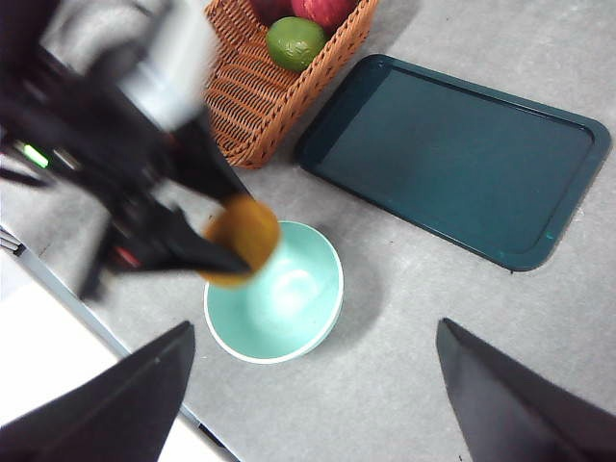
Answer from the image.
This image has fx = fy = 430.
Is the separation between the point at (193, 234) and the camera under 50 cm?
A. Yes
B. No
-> A.
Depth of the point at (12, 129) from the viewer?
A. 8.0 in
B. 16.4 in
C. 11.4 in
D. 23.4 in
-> A.
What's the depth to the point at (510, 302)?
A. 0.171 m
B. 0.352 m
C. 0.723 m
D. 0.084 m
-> B.
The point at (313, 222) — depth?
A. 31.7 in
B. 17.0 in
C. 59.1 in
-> B.
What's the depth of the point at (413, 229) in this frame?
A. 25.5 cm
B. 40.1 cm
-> B.
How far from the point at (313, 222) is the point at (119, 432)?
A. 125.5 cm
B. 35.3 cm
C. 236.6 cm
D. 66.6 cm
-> B.
